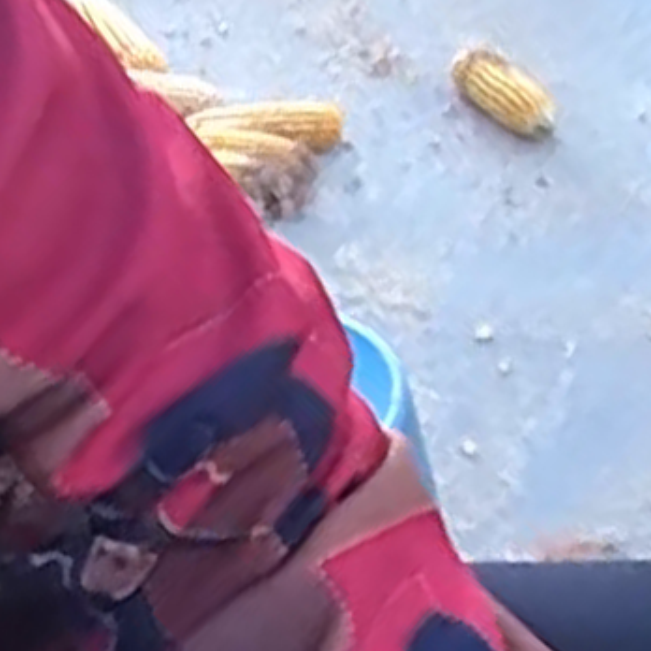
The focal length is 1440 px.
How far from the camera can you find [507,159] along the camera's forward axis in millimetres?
1387

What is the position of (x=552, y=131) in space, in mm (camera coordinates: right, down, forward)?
(228, -194, 1429)

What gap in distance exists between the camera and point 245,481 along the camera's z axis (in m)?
0.270

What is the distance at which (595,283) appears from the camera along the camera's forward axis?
1193 millimetres

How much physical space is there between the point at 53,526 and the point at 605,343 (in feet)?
3.045

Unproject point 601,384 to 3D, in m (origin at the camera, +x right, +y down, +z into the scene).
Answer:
(0.217, 0.046, 1.126)

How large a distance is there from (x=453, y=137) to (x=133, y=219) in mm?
1211

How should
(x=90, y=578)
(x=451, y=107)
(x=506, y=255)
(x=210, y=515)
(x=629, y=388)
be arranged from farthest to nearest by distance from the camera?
(x=451, y=107), (x=506, y=255), (x=629, y=388), (x=210, y=515), (x=90, y=578)

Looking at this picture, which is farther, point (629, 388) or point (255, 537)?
point (629, 388)

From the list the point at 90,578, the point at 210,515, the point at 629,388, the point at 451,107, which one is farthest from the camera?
the point at 451,107

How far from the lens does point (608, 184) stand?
1.365 meters

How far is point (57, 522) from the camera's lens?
25.3 cm

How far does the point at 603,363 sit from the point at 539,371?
5.2 cm

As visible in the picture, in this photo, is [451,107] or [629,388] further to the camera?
[451,107]

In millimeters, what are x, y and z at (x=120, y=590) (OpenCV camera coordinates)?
(-34, 45, 249)

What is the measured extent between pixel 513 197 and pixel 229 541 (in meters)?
1.095

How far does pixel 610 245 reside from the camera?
48.19 inches

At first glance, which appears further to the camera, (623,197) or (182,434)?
(623,197)

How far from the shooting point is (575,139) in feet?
4.738

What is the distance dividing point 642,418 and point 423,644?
0.846 metres

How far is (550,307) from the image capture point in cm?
120.9

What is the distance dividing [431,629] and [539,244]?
101.4 centimetres

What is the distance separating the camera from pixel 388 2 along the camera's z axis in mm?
1701
